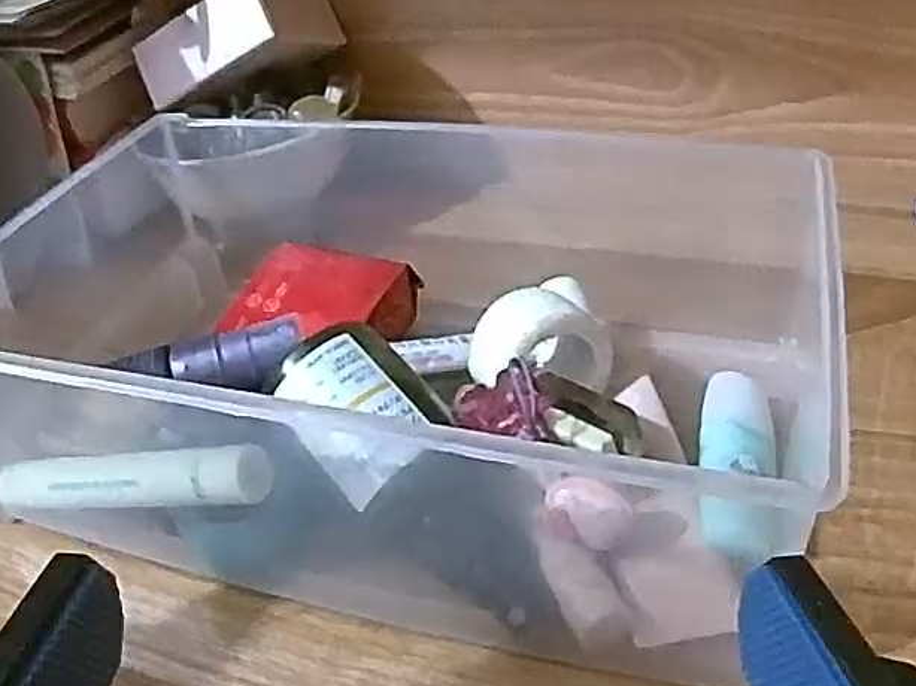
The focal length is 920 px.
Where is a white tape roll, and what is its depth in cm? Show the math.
Location: (528, 315)
Edge pixels: (473, 333), (610, 340)
Size in the image = √((610 - 473)² + (340 - 333)²) = 137 px
Actual size ≈ 4.1 cm
Depth = focal length × actual size / size in the image = 920 × 4.1 / 137 = 27.5 cm
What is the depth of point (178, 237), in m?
0.375
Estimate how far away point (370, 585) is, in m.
0.226
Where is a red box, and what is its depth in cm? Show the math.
Location: (321, 288)
Edge pixels: (244, 287), (418, 296)
Size in the image = √((418 - 244)² + (296 - 287)²) = 174 px
Actual size ≈ 6.5 cm
Depth = focal length × actual size / size in the image = 920 × 6.5 / 174 = 34.4 cm
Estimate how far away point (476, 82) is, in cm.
43.1
